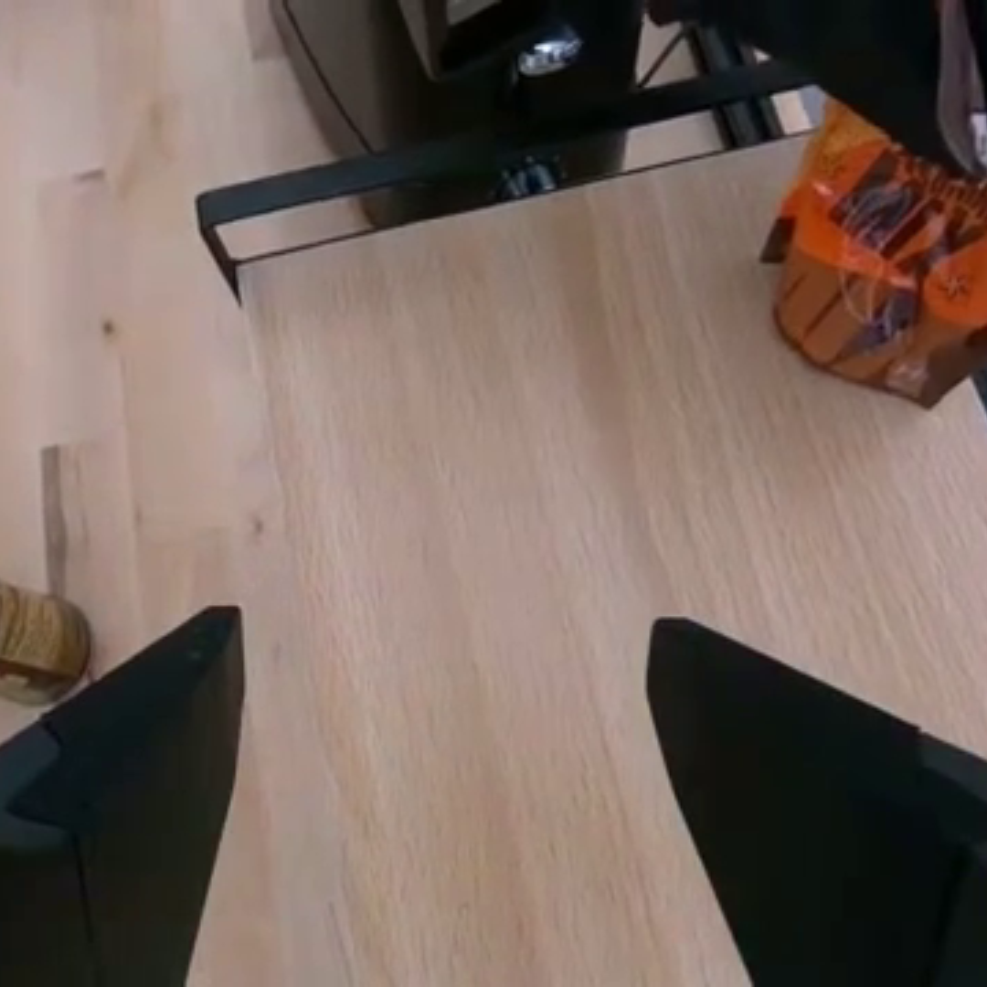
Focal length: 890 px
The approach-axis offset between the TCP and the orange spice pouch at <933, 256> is 10.6 centimetres.
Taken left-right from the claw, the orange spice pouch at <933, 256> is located 11.4 centimetres right.
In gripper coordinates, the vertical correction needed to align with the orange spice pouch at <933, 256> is 3.8 centimetres up.
